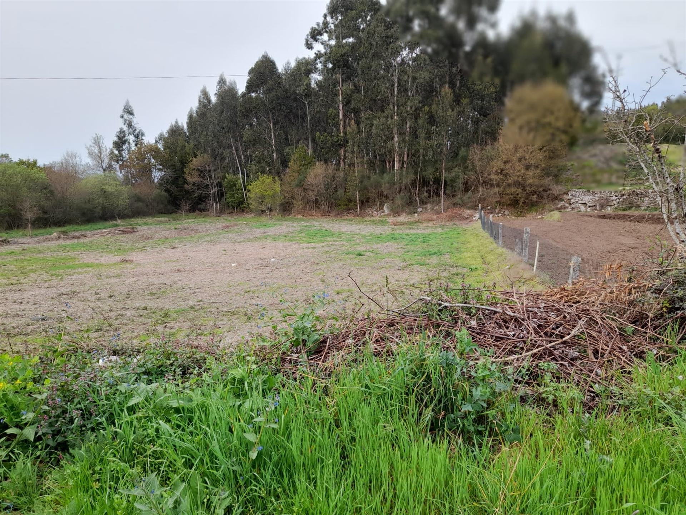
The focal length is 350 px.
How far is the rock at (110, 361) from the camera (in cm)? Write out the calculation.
Edges: (98, 364), (119, 357)
Physical size ≈ 20.7 cm
Apparent size = sqrt((119 - 98)^2 + (364 - 357)^2) = 22 px
Distance from the camera = focal length * physical size / apparent size = 350 * 20.7 / 22 = 329.3 cm
